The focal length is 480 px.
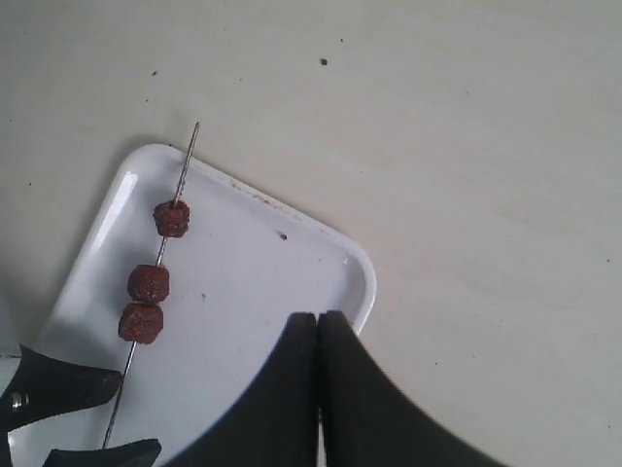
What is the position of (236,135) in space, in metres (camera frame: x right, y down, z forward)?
(-0.049, -0.053, 0.322)

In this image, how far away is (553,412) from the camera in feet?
0.849

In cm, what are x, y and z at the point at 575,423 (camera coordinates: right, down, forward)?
(14.1, 11.1, 25.5)

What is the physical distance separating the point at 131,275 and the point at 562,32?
0.300 m

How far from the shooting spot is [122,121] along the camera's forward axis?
0.347 meters

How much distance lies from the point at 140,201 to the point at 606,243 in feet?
0.948

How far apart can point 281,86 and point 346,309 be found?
151mm

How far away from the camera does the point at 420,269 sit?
284mm

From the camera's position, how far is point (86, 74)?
35.9 centimetres

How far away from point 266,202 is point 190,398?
5.38 inches

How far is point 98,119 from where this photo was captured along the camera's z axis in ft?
1.157

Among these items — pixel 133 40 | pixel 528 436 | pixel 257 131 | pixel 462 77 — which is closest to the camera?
pixel 528 436

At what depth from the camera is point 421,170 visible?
289mm

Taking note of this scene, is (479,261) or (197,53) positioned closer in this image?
(479,261)

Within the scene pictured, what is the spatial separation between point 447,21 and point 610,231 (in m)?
0.152

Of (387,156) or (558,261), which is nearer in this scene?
(558,261)

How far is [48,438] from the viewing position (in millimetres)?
339

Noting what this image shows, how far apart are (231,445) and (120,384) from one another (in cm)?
28.6

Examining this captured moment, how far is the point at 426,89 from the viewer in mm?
293

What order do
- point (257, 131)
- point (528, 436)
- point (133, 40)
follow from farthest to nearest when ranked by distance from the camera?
point (133, 40), point (257, 131), point (528, 436)

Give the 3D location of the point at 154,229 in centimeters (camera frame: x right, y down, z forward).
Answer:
(-10.7, 1.0, 33.1)

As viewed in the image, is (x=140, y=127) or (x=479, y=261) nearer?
(x=479, y=261)

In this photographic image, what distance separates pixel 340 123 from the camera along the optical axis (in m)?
0.305
